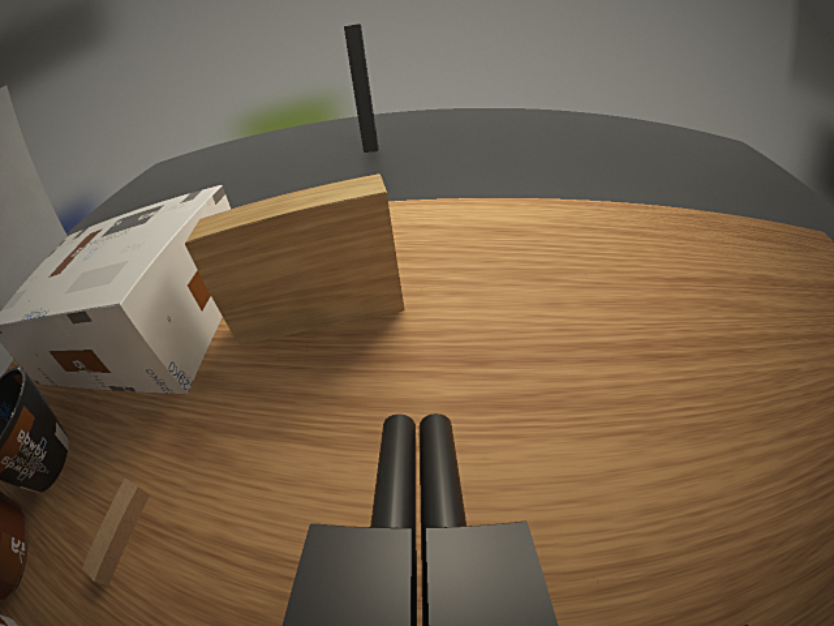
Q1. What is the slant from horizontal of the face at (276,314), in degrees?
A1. 90

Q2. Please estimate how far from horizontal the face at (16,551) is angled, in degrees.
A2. 90

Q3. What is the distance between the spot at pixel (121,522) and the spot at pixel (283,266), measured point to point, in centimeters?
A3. 17.9

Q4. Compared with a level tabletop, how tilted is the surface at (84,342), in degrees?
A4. 90

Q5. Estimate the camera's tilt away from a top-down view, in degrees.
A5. 47

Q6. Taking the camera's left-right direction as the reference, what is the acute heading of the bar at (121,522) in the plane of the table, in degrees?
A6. 77

